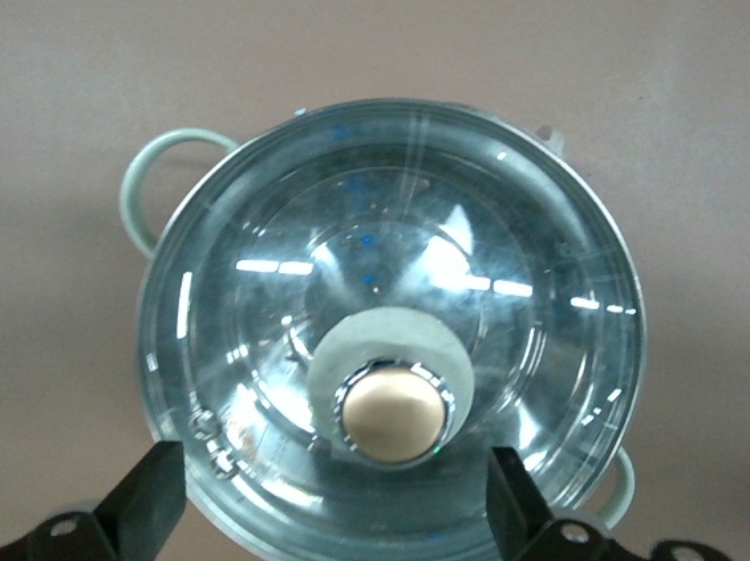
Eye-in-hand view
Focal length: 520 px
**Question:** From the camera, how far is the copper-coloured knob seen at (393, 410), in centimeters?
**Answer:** around 18.3 centimeters

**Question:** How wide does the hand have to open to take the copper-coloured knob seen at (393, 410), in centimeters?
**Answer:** around 3.7 centimeters

